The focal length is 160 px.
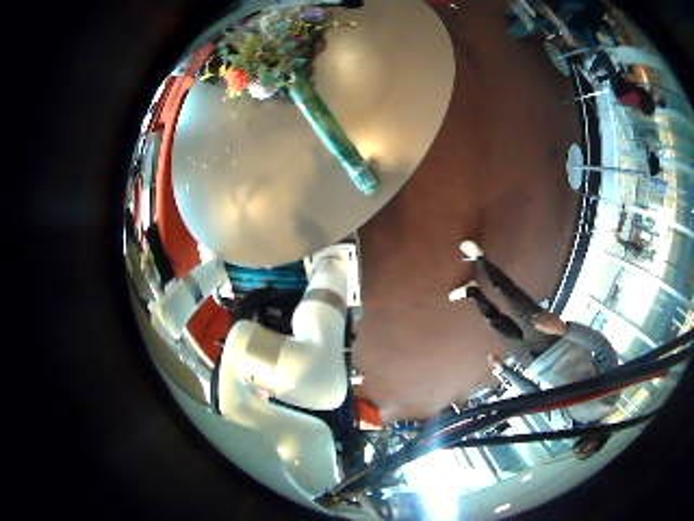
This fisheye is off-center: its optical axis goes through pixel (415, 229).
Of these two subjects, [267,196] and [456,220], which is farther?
[456,220]

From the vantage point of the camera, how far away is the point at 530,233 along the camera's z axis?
4.907 ft

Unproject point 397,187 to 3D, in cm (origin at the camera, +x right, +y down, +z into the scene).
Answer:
(-3.5, -8.1, 31.1)

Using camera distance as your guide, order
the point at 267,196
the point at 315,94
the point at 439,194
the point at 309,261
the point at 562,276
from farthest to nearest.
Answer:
the point at 562,276 > the point at 439,194 > the point at 309,261 > the point at 267,196 > the point at 315,94

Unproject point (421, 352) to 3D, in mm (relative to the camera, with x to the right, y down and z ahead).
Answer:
(67, 1416, 1591)

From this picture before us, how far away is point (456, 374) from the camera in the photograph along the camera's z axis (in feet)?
6.466

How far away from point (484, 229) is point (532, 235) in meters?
0.692

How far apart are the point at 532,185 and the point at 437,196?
101.8 centimetres

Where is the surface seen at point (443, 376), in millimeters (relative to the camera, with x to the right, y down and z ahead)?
(415, 2221, 1899)

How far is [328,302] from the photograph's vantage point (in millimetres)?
254

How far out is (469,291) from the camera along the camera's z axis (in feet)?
4.332

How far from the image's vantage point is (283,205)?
26.6cm

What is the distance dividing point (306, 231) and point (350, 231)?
0.298 ft

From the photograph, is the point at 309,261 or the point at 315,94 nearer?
the point at 315,94

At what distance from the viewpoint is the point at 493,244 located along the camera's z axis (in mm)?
1395

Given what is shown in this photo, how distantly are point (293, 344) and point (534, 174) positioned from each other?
1.887 meters

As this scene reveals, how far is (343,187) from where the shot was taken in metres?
0.288

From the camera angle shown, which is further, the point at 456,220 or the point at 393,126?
the point at 456,220

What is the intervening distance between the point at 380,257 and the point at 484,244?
35.18 inches

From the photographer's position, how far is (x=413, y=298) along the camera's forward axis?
52.91 inches

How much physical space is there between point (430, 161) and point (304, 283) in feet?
3.320

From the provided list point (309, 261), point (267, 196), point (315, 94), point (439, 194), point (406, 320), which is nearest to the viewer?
point (315, 94)

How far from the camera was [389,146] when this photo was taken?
28.6 cm
